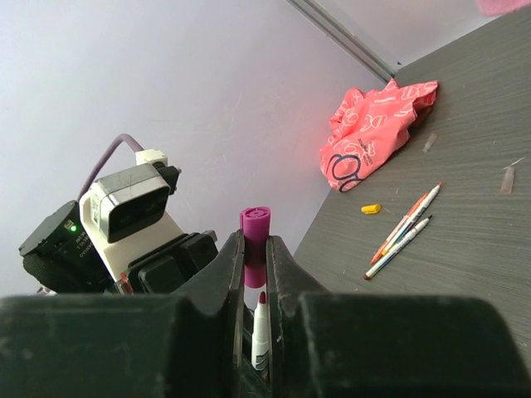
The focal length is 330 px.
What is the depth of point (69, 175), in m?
0.690
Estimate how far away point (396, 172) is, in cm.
59.2
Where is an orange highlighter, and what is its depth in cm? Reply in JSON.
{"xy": [404, 219], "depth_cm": 49.2}
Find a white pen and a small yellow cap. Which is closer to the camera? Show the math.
White pen: pixel (413, 232), depth ≈ 46.0 cm
Small yellow cap: pixel (373, 209), depth ≈ 57.5 cm
Compare the depths: 46.0 < 57.5
Closer to the camera: white pen
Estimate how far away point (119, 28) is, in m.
0.703
